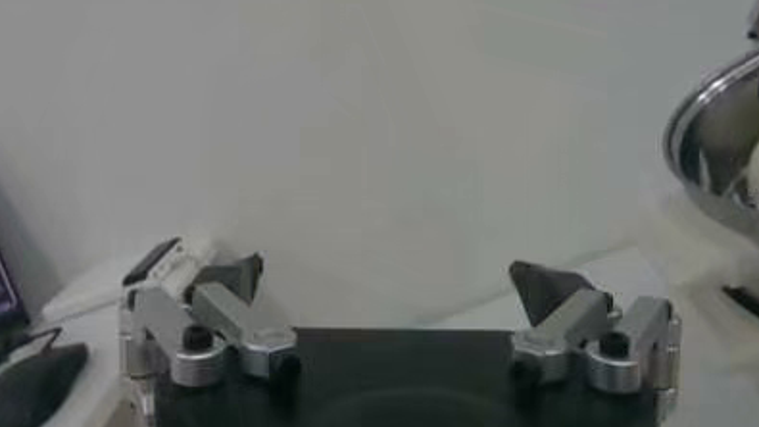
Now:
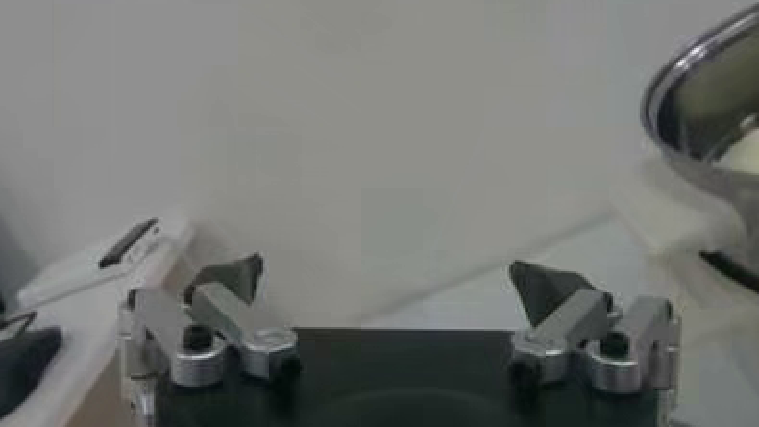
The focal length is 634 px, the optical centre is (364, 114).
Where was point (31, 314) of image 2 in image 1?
[57, 329]
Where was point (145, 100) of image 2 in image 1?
[171, 121]
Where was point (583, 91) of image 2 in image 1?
[603, 118]
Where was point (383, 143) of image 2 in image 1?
[404, 166]
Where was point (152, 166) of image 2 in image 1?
[177, 185]
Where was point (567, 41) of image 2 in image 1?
[588, 68]
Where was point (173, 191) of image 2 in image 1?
[197, 210]
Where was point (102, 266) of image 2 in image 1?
[127, 283]
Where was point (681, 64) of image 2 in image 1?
[702, 97]
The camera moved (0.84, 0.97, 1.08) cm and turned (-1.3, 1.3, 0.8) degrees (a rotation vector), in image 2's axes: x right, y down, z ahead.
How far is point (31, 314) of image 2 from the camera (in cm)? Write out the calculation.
In image 1: (57, 329)
Lens distortion: small
Without the rotation = (57, 329) rotated by (1.3, -1.3, -0.8) degrees = (44, 320)
Shift in x = 44 − 31 = 13 px
Pixels from centre = 44 − 364 = -320 px
Depth = (focal length × move right − pixels from centre × move ahead) / shift = (634 × 0.84 − (-320) × 1.08) / 13 = (532.56 − (-345.6)) / 13 = 878.16 / 13 = 67.6 cm
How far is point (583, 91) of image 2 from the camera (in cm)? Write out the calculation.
In image 1: (603, 118)
Lens distortion: small
Without the rotation = (603, 118) rotated by (1.3, -1.3, -0.8) degrees = (587, 100)
Shift in y = 100 − 91 = 9 px, too small to triangulate
Estimated depth ≈ 66.7 cm
